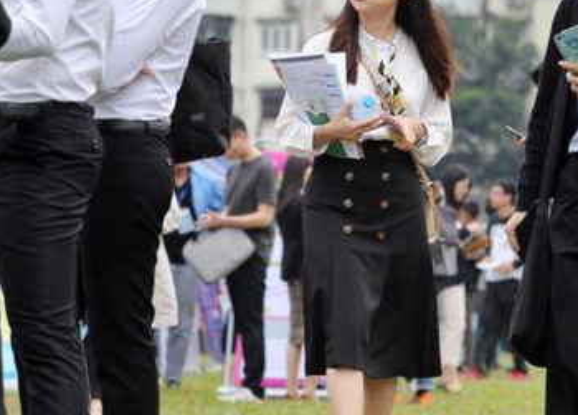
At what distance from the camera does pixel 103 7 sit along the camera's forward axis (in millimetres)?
5993

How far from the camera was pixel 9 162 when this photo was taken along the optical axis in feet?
19.4

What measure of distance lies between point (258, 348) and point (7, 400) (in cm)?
198

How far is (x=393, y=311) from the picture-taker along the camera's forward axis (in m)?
8.09

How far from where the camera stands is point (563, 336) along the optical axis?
679 cm

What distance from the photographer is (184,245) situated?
54.3 feet

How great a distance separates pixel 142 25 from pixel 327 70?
5.27ft

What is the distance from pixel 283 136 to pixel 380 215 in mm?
461

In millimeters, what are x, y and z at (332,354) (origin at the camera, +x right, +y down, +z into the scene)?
(157, 526, 7989)

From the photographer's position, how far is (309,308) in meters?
8.16

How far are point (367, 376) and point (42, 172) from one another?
2.47 meters

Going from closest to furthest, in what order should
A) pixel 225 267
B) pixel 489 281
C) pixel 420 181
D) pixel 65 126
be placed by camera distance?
1. pixel 65 126
2. pixel 420 181
3. pixel 225 267
4. pixel 489 281

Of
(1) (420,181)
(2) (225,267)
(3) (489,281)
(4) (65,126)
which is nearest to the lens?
(4) (65,126)

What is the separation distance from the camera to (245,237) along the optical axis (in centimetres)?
1609

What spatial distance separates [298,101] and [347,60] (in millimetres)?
259

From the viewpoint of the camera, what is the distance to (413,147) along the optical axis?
800 centimetres

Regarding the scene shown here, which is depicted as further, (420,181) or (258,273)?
(258,273)

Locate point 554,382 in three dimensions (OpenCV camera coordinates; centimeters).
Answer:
(81, 54, 685)

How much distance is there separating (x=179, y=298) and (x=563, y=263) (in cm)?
1104

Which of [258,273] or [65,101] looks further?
[258,273]

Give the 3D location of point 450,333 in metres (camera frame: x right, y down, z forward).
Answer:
(1.33, 1.04, 18.41)

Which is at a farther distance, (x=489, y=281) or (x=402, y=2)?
(x=489, y=281)

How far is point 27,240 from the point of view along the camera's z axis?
5879 mm
